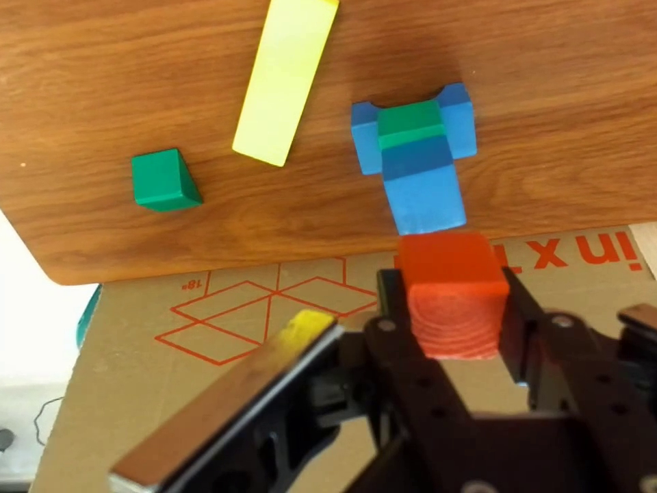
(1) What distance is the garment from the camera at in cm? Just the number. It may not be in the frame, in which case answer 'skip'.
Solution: skip
(2) Tell me how far it is between the orange block at pixel <454, 295> and the spot at <102, 431>. (Unit: cm) Just the number. It may not be in the frame, in which case answer 'skip'.
Solution: 25.9
